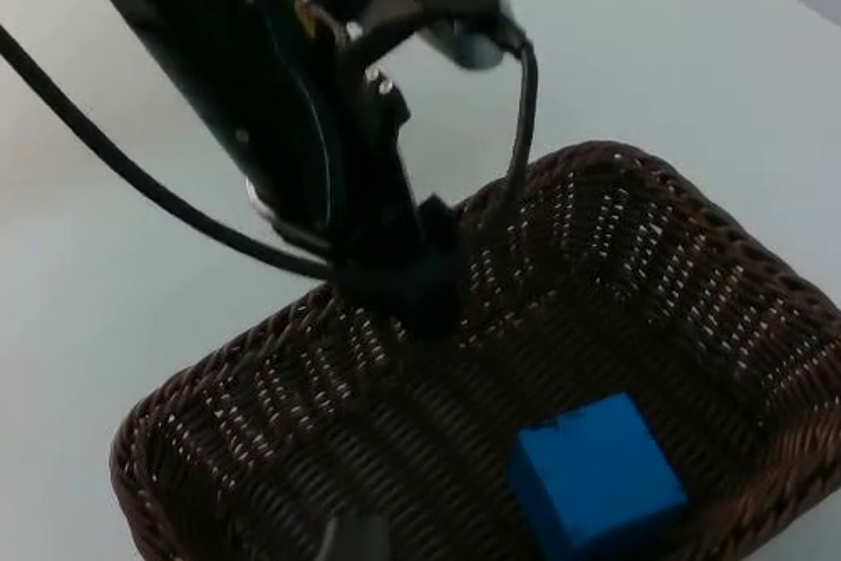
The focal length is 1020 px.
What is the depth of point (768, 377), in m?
0.47
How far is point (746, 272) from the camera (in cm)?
45.9
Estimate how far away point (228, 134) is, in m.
0.37
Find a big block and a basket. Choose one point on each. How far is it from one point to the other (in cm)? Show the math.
Big block: pixel (597, 481), depth ≈ 40.8 cm
Basket: pixel (349, 432), depth ≈ 48.6 cm
Gap in the image plane ≈ 9.8 cm
Depth gap = 48.6 - 40.8 = 7.8 cm
Distance = √(gap in the image plane² + depth gap²) = √(9.8² + 7.8²) = 12.5 cm
